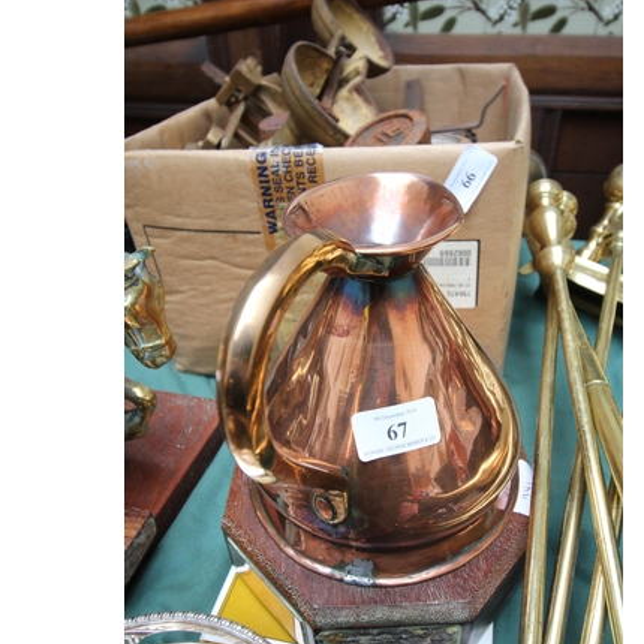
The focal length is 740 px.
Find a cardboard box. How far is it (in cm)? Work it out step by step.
Pixel: (256, 187)
Opposite edges: (131, 232), (526, 166)
Span in the image = sqrt((526 - 131)^2 + (232 - 166)^2) = 400 px
Physical span: about 37.9 cm
Depth = focal length * physical span / span in the image = 740 * 37.9 / 400 = 70.1 cm
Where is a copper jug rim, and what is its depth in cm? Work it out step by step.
Pixel: (378, 211)
Opposite edges: (285, 211), (465, 213)
Span in the image = sqrt((465 - 285)^2 + (213 - 211)^2) = 180 px
Physical span: about 10.5 cm
Depth = focal length * physical span / span in the image = 740 * 10.5 / 180 = 43.2 cm
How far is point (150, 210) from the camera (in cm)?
69.5
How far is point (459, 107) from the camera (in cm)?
87.8
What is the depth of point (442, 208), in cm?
43.1
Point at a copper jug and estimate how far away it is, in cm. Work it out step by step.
Pixel: (369, 391)
Opposite edges: (336, 181), (396, 583)
Span in the image = sqrt((396 - 336)^2 + (583 - 181)^2) = 406 px
Physical span: about 23.3 cm
Depth = focal length * physical span / span in the image = 740 * 23.3 / 406 = 42.5 cm
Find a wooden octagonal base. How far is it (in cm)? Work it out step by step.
Pixel: (379, 608)
Opposite edges: (232, 560), (496, 611)
Span in the image = sqrt((496 - 232)^2 + (611 - 560)^2) = 269 px
Physical span: about 17.1 cm
Depth = focal length * physical span / span in the image = 740 * 17.1 / 269 = 47.0 cm
